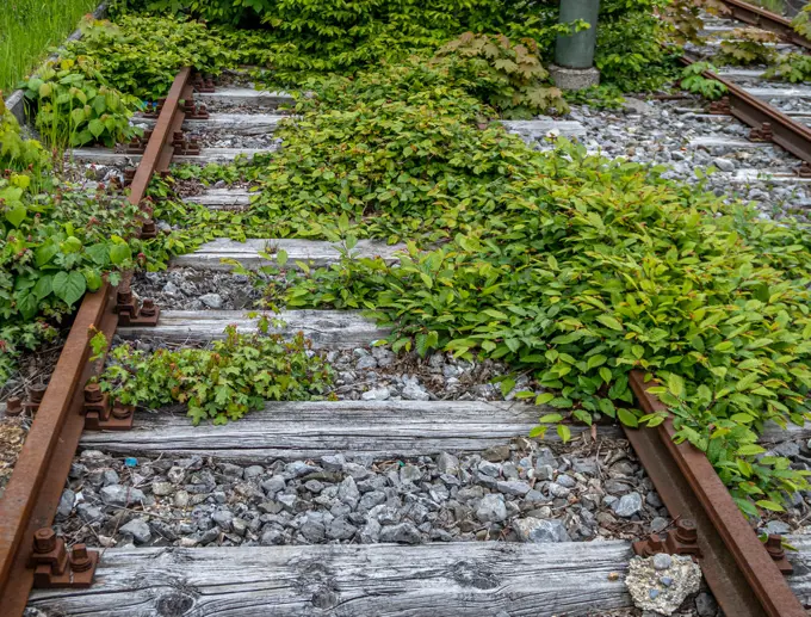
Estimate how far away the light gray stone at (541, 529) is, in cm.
294.1
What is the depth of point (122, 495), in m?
3.00
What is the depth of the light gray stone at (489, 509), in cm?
302.7
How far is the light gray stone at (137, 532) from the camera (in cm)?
284.4
